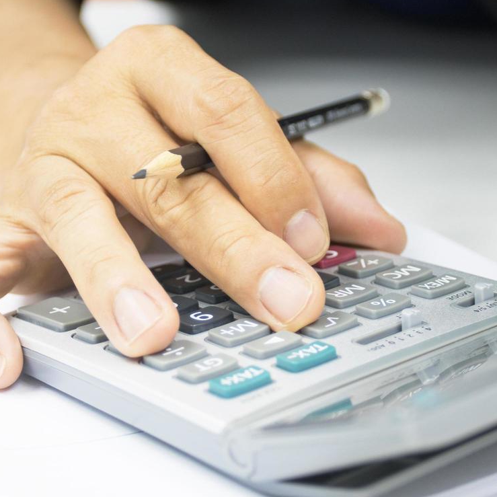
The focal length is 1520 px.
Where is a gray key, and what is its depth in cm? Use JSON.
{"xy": [56, 314], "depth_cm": 50.6}
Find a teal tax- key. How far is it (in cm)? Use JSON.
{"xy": [305, 356], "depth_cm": 45.3}
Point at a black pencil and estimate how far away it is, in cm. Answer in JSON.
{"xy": [286, 124], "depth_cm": 59.8}
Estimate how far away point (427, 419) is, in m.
0.384
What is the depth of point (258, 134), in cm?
53.2
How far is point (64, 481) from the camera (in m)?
0.422
